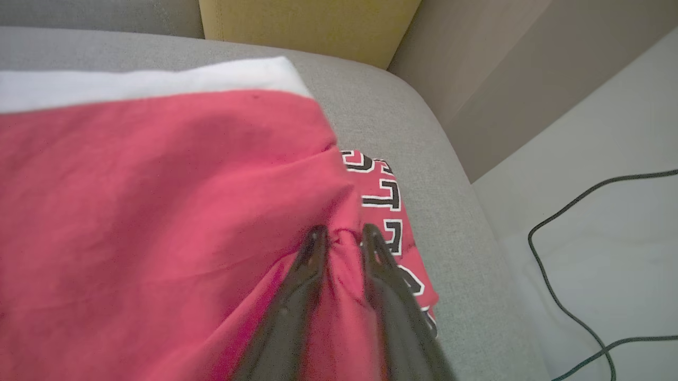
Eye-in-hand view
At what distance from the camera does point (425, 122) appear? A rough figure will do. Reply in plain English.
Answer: That's 34cm.
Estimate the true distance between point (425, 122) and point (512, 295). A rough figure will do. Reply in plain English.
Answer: Best guess: 22cm.
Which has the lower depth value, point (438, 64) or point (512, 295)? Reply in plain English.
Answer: Closer: point (512, 295)
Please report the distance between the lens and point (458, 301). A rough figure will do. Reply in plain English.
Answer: Roughly 21cm.
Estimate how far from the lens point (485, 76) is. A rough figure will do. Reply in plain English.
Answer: Estimated at 32cm.
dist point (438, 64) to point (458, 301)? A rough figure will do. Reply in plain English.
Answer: Close to 34cm.
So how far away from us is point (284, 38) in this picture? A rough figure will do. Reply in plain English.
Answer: 36cm or so.
